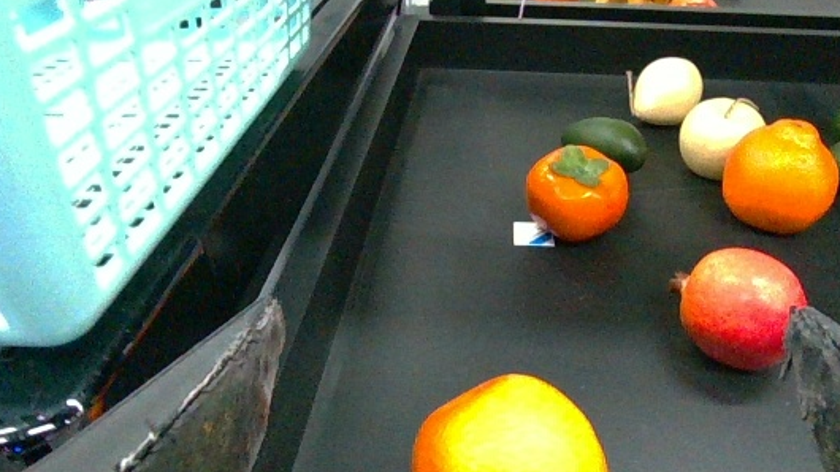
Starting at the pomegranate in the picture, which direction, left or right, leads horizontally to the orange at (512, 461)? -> left
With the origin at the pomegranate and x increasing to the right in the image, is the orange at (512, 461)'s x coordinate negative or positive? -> negative
